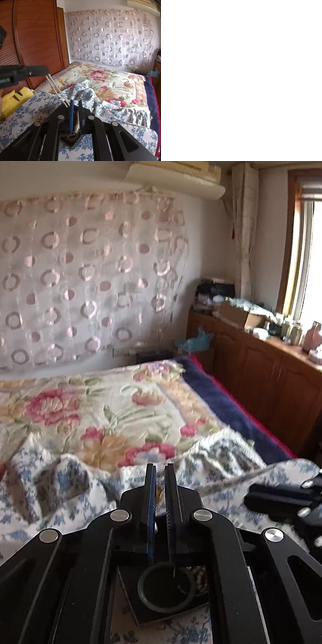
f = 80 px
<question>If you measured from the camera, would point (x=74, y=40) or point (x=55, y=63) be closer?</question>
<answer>Point (x=55, y=63) is the nearer one.</answer>
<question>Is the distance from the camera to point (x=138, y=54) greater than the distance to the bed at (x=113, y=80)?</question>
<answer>yes</answer>
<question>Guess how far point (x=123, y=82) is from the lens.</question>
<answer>That's 90.7 centimeters.</answer>
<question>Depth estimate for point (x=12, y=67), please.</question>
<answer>The camera is 10.8 centimeters from point (x=12, y=67).</answer>
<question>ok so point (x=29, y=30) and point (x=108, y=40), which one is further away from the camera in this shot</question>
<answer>Point (x=108, y=40) is more distant.</answer>
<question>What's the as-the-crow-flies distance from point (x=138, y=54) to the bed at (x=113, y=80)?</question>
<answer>~119.9 centimeters</answer>
